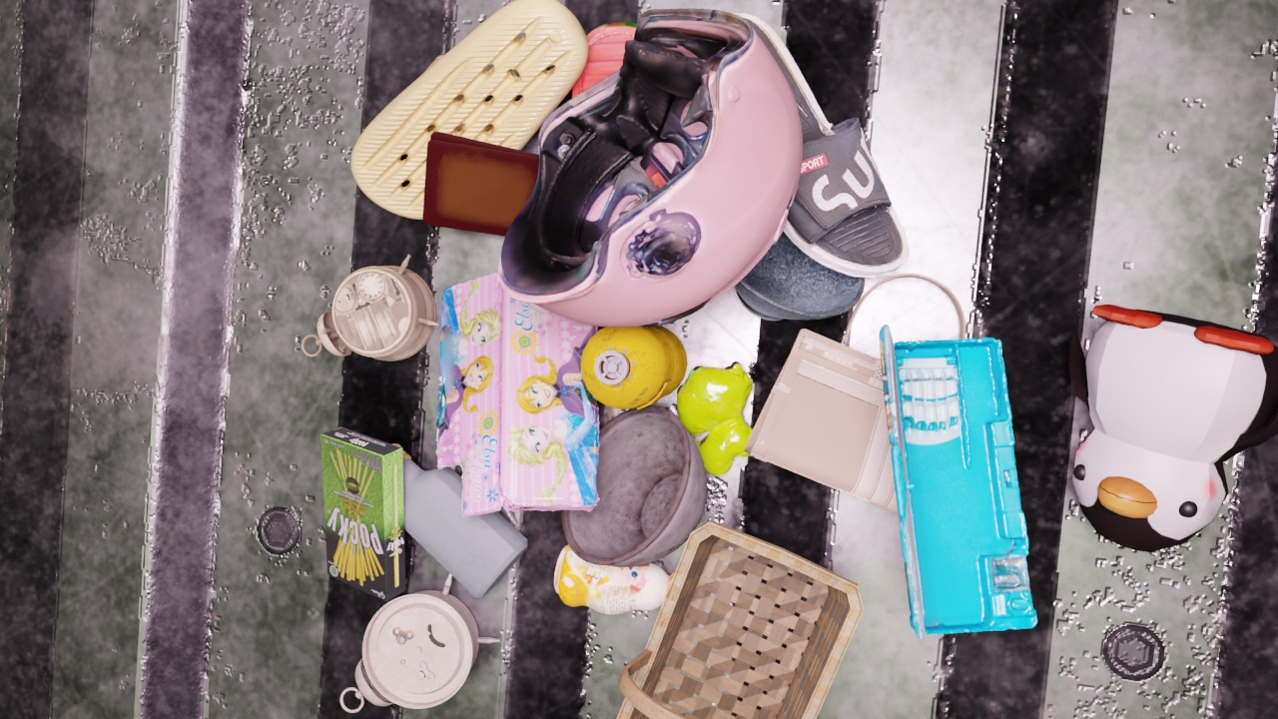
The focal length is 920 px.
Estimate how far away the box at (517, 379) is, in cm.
80.5
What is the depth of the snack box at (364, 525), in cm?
86.1
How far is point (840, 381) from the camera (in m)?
0.743
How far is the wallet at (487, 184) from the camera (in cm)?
82.7
